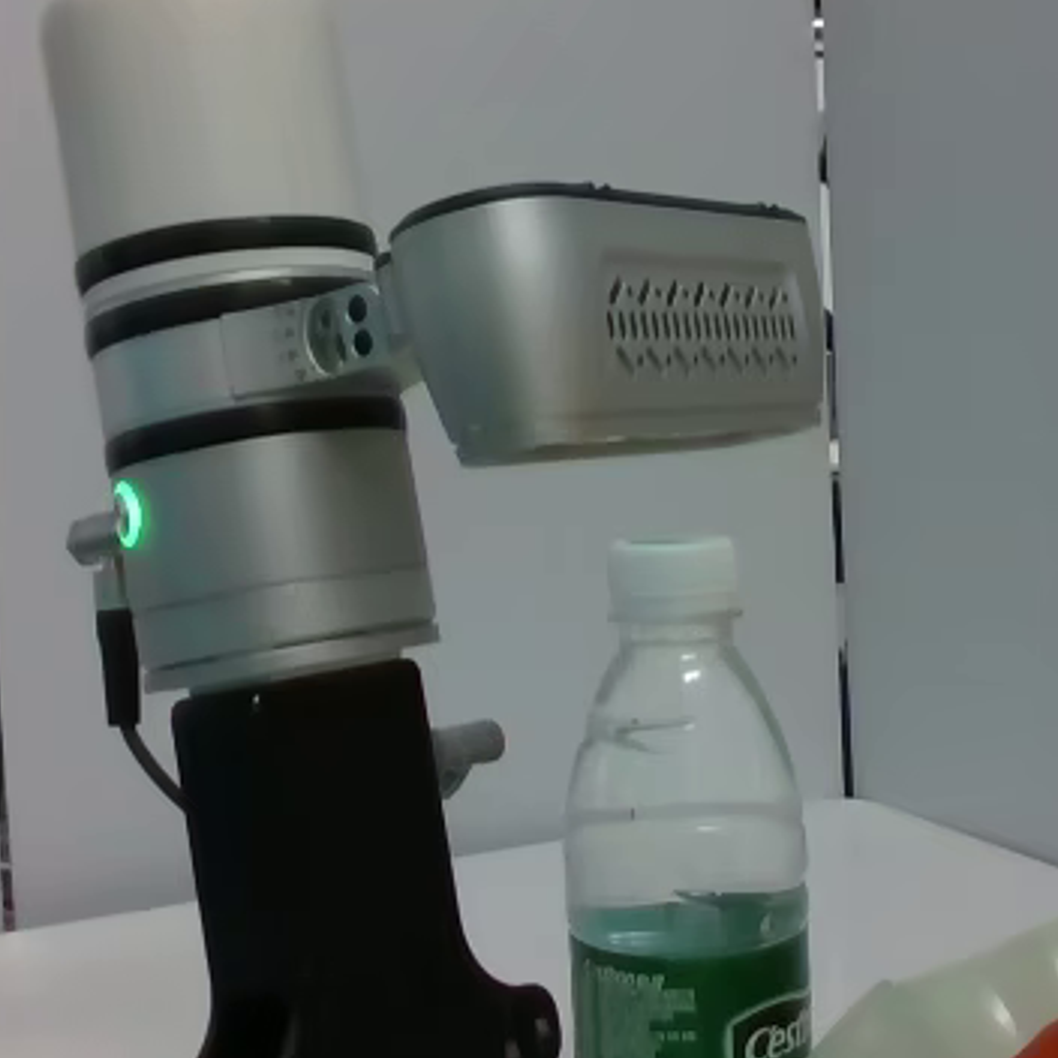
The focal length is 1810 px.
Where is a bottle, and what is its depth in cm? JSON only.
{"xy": [680, 810], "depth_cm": 43.2}
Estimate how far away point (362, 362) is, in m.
0.33
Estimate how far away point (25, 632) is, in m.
0.78
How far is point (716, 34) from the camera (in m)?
0.90
